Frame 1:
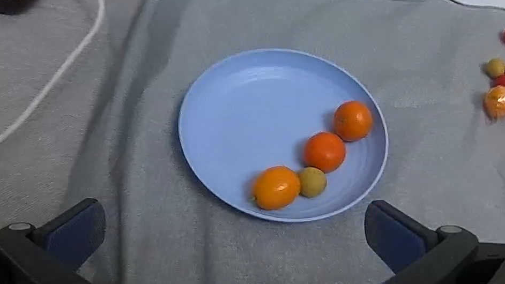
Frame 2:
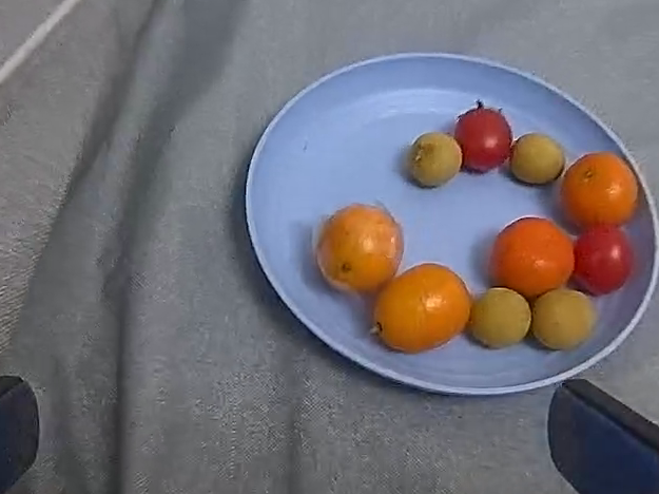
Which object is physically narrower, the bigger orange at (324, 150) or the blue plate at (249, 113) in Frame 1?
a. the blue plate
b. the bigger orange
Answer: b
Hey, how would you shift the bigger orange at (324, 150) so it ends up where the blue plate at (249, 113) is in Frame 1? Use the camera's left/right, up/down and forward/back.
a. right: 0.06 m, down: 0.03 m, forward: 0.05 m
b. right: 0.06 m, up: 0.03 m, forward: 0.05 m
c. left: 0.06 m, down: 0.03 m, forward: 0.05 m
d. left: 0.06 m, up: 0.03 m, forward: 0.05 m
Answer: d
